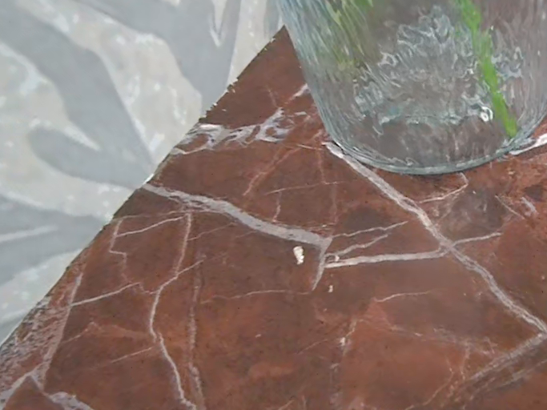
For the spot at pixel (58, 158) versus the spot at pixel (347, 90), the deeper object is the spot at pixel (58, 158).
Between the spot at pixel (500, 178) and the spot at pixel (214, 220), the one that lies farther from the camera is the spot at pixel (214, 220).
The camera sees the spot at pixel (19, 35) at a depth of 30.6 cm.
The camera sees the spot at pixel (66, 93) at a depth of 32.3 cm.
